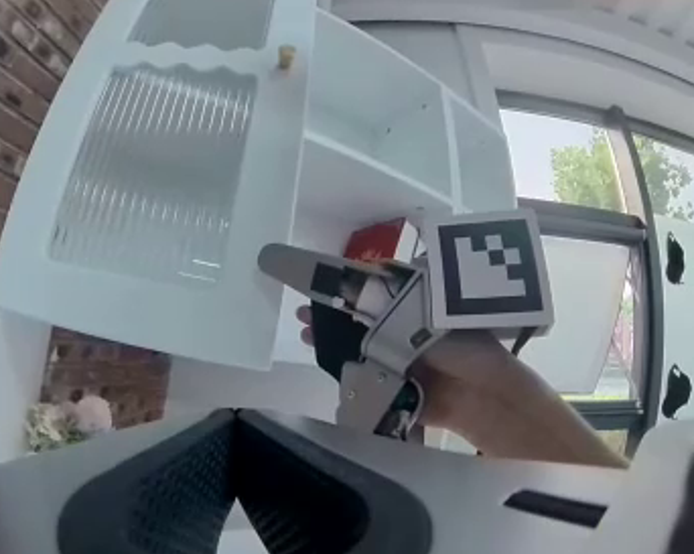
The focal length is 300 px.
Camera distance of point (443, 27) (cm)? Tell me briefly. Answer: Point (443, 27) lies at roughly 127.1 cm from the camera.
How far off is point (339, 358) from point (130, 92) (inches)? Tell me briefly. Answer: The distance of point (130, 92) from point (339, 358) is about 14.9 in.
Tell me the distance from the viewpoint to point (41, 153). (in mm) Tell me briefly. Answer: From where the picture was taken, point (41, 153) is about 202 mm away.
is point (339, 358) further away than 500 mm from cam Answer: no
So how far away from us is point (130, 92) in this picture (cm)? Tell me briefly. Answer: Looking through the camera, point (130, 92) is about 26.5 cm away.
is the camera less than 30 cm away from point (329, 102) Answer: no
